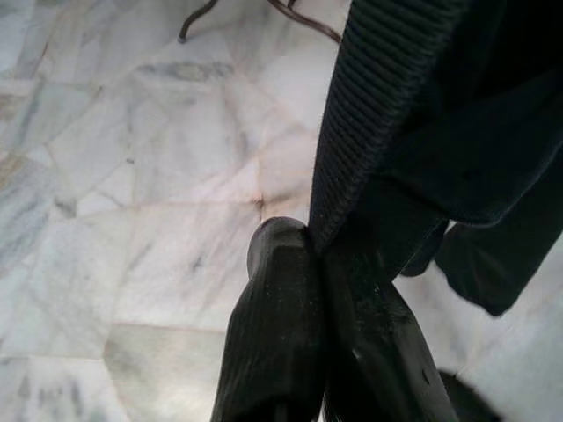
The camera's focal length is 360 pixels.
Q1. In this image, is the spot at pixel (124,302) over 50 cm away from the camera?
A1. Yes.

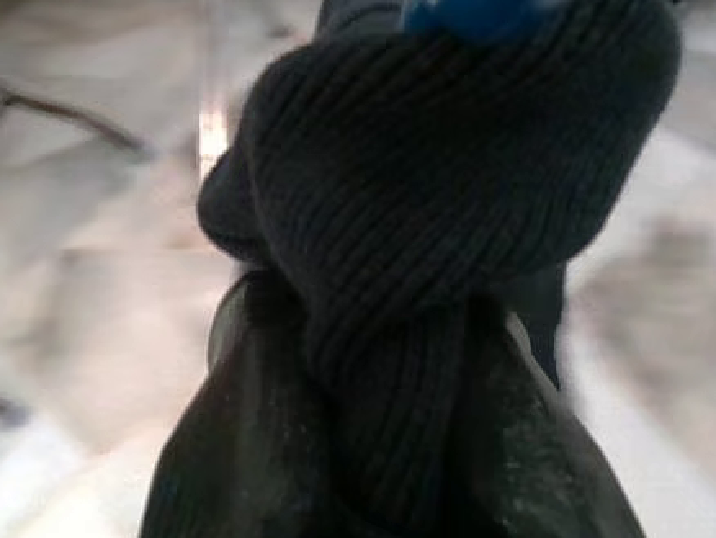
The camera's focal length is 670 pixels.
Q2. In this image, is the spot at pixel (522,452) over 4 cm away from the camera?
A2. Yes.

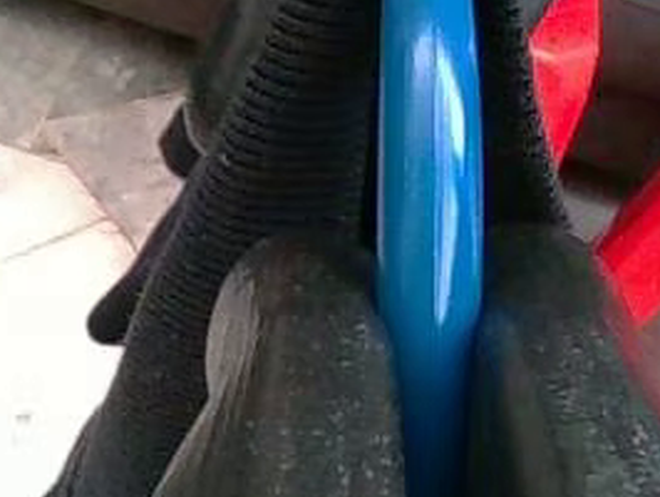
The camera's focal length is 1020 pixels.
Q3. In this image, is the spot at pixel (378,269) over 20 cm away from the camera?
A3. No.

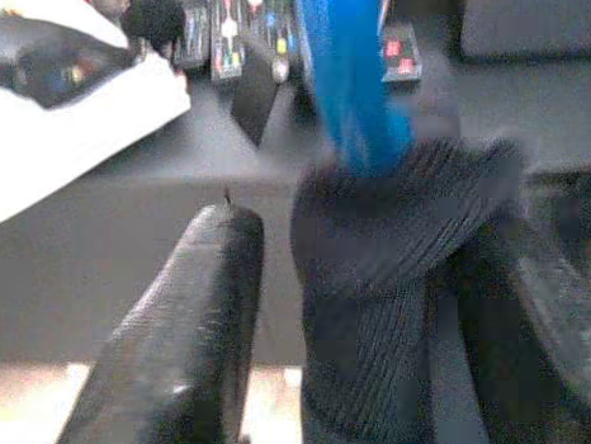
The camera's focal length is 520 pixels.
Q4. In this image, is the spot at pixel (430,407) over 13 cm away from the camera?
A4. No.

